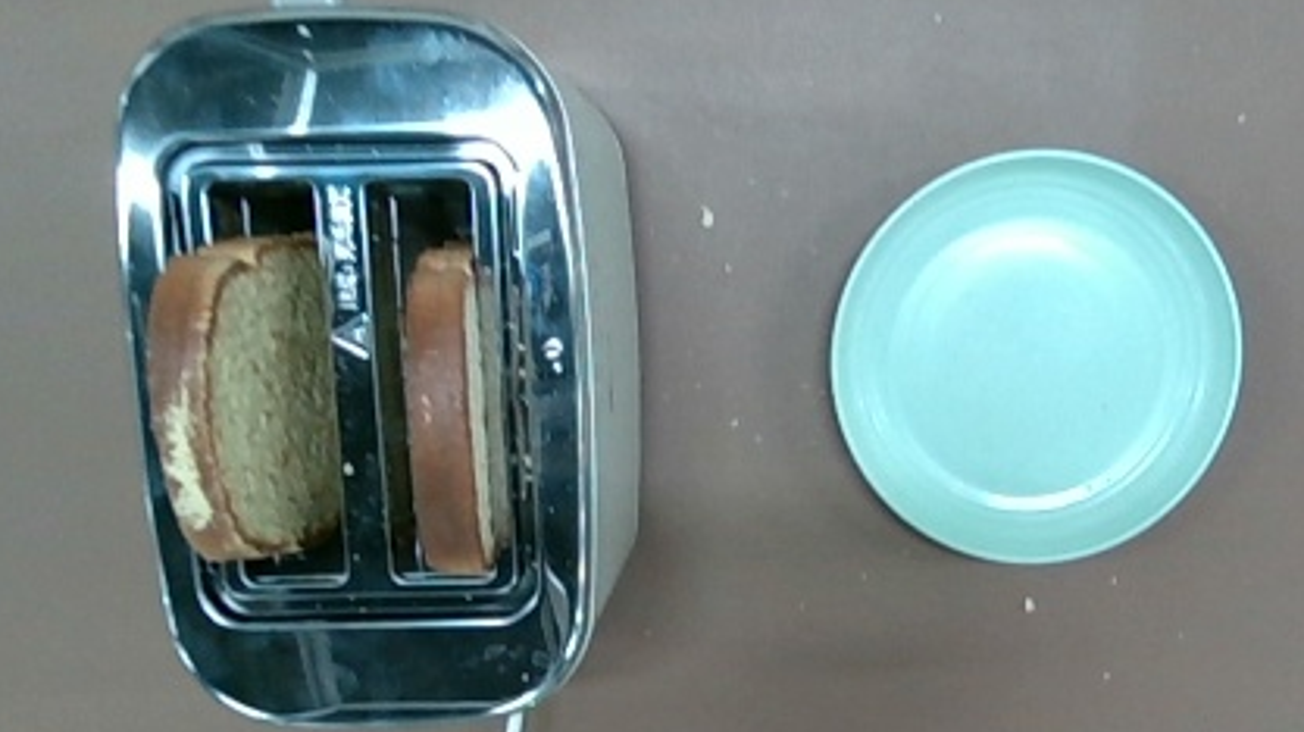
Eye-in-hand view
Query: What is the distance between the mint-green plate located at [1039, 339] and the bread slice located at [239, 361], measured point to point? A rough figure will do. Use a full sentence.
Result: As the crow flies, the mint-green plate located at [1039, 339] to the bread slice located at [239, 361] is 36 cm.
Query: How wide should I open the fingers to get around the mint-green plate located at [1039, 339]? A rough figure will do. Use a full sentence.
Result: The mint-green plate located at [1039, 339] measures 20 cm across.
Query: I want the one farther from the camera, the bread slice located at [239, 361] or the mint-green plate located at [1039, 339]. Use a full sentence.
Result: Comparing the mint-green plate located at [1039, 339] and the bread slice located at [239, 361], the more distant object is the mint-green plate.
